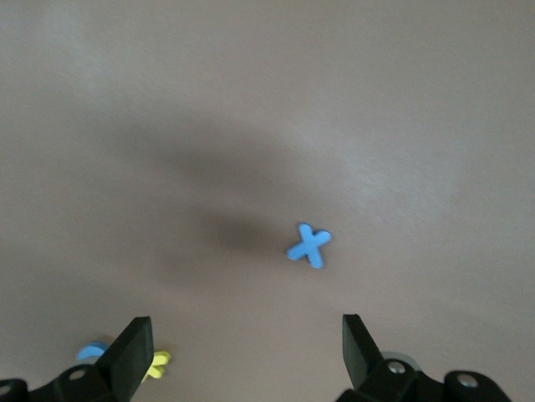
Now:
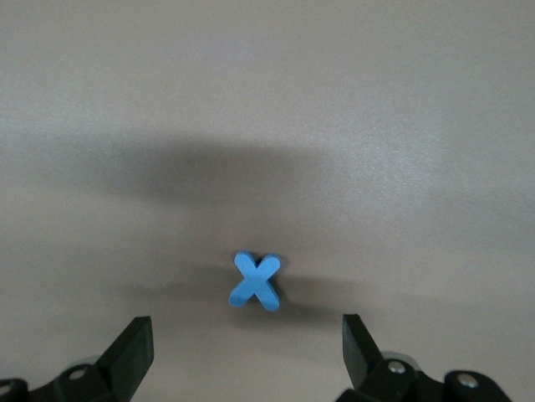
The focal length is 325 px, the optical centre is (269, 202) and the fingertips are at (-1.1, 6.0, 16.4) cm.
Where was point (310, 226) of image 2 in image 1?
[357, 217]
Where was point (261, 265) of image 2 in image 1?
[317, 236]
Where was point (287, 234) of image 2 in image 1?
[339, 219]
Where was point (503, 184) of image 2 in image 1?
[492, 221]
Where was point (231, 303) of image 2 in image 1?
[288, 256]
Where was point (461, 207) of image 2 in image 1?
[460, 229]
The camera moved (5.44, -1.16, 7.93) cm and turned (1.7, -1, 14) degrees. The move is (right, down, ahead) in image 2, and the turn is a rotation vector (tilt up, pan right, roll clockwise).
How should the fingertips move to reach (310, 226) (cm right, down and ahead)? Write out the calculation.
In image 1: (357, 217)
Lens distortion: small
Without the rotation = (357, 217) rotated by (-1.7, 1, -14) degrees = (365, 204)
Disparity in x = 365 - 310 = 55 px
Pixels from centre = 365 - 269 = 96 px
Depth = (focal length * move right - pixels from centre * move ahead) / disparity = (325 * 5.44 - 96 * 7.93) / 55 = (1768 - 761.28) / 55 = 1006.72 / 55 = 18.3 cm
Right of the camera = (x - centre x) * depth / focal length = (310 - 269) * 18.3 / 325 = 2.3 cm
Down from the camera = (y - centre y) * depth / focal length = (226 - 202) * 18.3 / 325 = 1.4 cm
Offset = (right, down, depth) - fingertips = (2.3, 1.4, 18.3) - (-1.1, 6.0, 16.4) = (3.4, -4.6, 1.9) cm
Between the fingers? no
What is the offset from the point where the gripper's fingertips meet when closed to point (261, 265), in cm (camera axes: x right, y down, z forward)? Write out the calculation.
In image 1: (317, 236)
Lens distortion: small
Without the rotation = (317, 236) rotated by (-1.7, 1, -14) degrees = (331, 232)
Disparity in x = 331 - 261 = 70 px
Pixels from centre = 331 - 269 = 62 px
Depth = (focal length * move right - pixels from centre * move ahead) / disparity = (325 * 5.44 - 62 * 7.93) / 70 = (1768 - 491.66) / 70 = 1276.34 / 70 = 18.2 cm
Right of the camera = (x - centre x) * depth / focal length = (261 - 269) * 18.2 / 325 = -0.4 cm
Down from the camera = (y - centre y) * depth / focal length = (265 - 202) * 18.2 / 325 = 3.5 cm
Offset = (right, down, depth) - fingertips = (-0.4, 3.5, 18.2) - (-1.1, 6.0, 16.4) = (0.7, -2.5, 1.8) cm
Between the fingers? no
